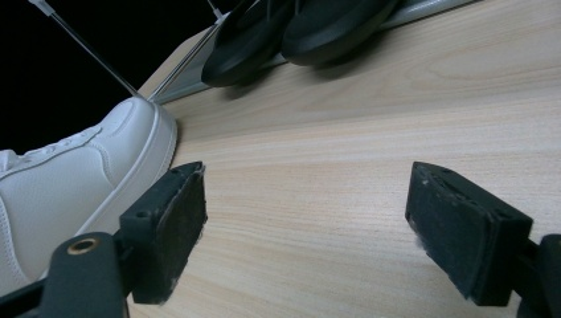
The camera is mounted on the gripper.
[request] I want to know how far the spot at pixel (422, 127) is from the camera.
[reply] 14.7 centimeters
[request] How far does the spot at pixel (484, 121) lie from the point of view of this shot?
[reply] 13.0 centimeters
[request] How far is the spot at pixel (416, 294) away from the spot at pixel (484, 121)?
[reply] 8.4 centimeters
